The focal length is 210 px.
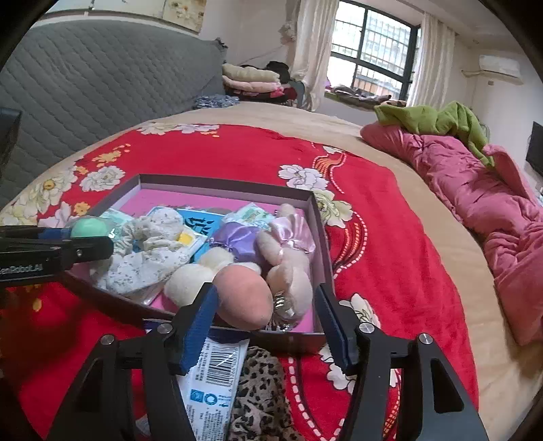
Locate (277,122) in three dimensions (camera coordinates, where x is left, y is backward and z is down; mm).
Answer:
(-46, -892, -521)

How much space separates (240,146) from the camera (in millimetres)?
496

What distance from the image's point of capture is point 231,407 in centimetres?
9.0

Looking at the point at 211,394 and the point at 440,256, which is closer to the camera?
the point at 211,394

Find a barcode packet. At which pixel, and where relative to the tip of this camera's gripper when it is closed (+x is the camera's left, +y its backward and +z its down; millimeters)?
(212,377), offset (34, 30, 49)

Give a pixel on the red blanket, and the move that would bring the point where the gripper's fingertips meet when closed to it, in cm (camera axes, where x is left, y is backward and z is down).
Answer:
[367,221], offset (-16.1, -18.7, -5.5)

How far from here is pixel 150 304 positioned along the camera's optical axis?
0.16m

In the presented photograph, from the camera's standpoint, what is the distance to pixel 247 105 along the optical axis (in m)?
1.30

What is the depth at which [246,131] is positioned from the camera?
1.901ft

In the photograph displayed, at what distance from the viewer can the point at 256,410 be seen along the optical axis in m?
0.09

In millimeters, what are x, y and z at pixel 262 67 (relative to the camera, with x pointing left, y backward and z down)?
(64, -2048, -2094)

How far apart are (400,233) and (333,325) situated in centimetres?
30.2

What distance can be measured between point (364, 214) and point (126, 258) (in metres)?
0.34

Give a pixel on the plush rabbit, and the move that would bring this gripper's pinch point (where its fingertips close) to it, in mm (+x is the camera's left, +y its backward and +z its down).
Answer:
(288, 261), offset (-15, -33, -14)

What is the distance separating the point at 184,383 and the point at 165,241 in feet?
0.40

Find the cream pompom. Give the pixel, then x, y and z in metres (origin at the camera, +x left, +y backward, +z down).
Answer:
(190, 280), at (0.058, -0.148, 0.036)

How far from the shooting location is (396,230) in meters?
0.31

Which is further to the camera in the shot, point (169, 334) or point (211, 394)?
point (211, 394)

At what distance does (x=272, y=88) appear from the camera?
1.49m

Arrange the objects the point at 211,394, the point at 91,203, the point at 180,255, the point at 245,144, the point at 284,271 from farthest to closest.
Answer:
the point at 245,144, the point at 91,203, the point at 180,255, the point at 284,271, the point at 211,394

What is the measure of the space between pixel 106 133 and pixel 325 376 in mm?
934

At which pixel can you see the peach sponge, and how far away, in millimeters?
(243,297), 125 millimeters
